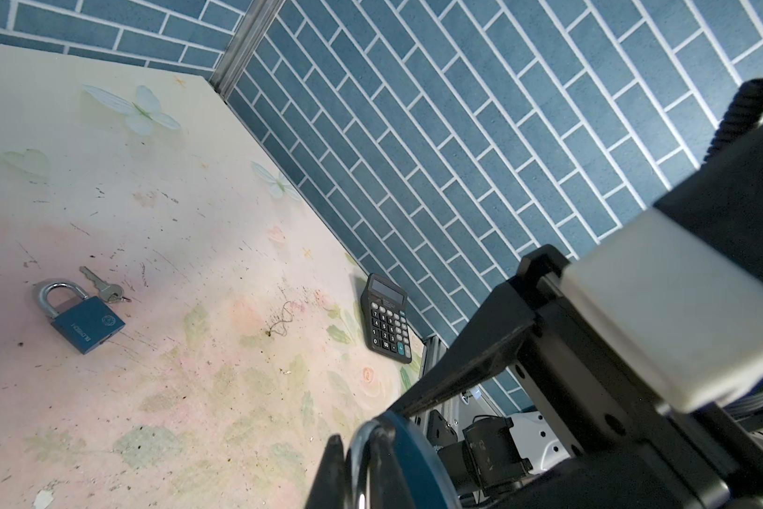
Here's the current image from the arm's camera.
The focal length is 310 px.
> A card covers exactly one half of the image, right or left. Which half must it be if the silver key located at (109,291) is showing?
Right.
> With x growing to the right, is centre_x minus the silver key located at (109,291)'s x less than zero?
No.
